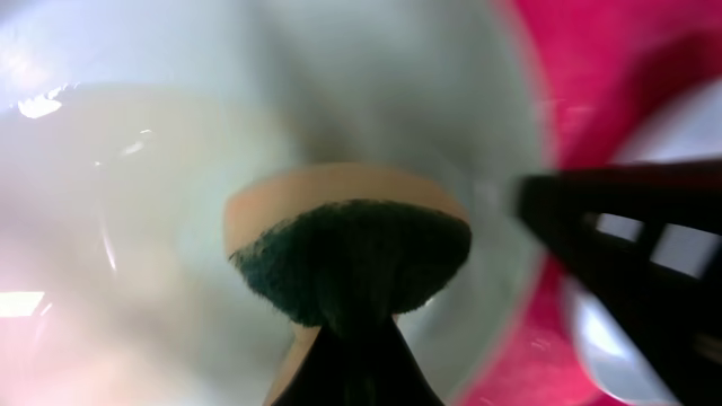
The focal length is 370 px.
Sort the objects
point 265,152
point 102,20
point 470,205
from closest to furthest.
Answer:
1. point 102,20
2. point 265,152
3. point 470,205

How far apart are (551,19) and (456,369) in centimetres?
13.3

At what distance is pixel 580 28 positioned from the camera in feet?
0.423

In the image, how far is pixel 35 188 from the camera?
85 millimetres

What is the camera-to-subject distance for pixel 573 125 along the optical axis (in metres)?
0.144

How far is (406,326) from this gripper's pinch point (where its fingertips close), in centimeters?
5.4

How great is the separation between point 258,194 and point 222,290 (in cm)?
3.5

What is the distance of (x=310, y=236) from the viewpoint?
0.079 meters

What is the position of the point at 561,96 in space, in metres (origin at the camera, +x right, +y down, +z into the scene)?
(0.075, -0.040, 0.136)

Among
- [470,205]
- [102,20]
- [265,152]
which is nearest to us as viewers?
[102,20]

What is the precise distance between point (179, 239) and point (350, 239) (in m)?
0.052

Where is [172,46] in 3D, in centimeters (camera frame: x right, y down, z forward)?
(-4.4, -3.7, 8.5)

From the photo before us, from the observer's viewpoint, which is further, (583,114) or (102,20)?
(583,114)

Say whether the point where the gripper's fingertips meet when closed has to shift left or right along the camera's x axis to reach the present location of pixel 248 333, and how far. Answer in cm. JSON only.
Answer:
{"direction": "left", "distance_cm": 3.6}

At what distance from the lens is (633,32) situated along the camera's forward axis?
139 millimetres

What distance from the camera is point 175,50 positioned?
0.280 feet

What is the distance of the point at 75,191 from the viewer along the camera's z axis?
3.45 inches

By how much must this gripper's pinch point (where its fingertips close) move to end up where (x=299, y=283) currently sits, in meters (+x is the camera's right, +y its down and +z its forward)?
(-0.013, -0.016, -0.014)

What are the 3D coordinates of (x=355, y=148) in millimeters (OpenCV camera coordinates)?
(-2, -17, 111)

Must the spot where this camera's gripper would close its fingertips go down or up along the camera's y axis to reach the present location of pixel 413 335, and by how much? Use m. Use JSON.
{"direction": "down", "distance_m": 0.018}

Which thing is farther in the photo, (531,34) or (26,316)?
(531,34)

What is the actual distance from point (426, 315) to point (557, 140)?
0.086 metres

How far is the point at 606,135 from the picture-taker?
0.153 m

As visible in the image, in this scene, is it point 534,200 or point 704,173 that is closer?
point 704,173

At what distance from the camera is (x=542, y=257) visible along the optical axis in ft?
0.539

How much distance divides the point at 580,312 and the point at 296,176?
0.156 metres

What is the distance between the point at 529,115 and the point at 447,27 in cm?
4.8
